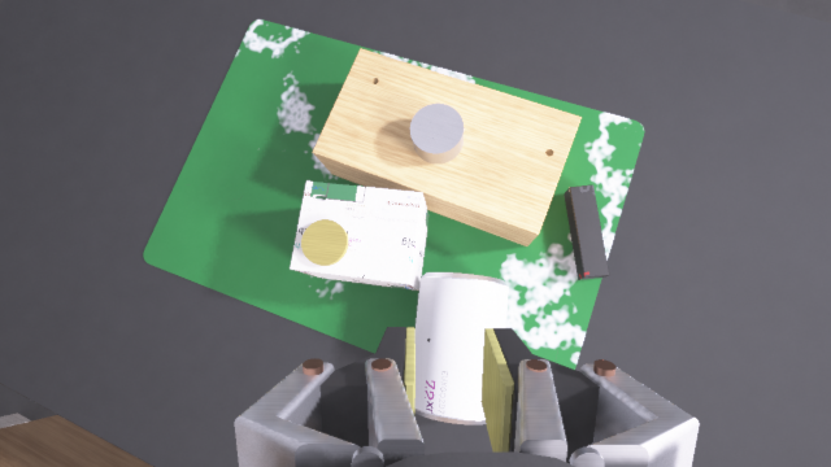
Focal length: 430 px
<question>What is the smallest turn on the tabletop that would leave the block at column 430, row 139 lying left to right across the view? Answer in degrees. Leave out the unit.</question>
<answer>22</answer>
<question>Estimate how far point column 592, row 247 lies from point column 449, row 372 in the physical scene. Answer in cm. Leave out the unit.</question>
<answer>16.8</answer>
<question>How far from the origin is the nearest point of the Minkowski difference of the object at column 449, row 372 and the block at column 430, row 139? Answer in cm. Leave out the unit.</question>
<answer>4.3</answer>
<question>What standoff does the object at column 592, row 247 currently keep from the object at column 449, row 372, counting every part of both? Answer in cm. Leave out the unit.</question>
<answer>6.9</answer>
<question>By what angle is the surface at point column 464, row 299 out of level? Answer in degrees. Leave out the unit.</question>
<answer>2</answer>
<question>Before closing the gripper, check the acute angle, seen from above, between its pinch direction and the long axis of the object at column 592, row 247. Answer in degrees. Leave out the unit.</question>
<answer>85</answer>
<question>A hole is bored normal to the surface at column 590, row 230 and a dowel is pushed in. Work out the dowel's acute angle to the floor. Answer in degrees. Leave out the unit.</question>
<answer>90</answer>
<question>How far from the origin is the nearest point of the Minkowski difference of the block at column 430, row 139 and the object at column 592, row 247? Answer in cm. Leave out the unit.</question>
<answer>1.5</answer>
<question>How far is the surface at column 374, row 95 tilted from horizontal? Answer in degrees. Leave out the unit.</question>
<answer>0</answer>
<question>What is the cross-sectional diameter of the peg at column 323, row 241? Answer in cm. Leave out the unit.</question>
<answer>3.7</answer>
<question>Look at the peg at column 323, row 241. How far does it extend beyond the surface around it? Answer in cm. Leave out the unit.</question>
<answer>0.6</answer>
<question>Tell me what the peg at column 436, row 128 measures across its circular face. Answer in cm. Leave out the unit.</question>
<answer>4.4</answer>
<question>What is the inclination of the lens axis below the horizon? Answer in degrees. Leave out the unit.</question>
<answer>77</answer>
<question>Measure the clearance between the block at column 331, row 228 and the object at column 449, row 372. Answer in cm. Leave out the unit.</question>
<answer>0.4</answer>
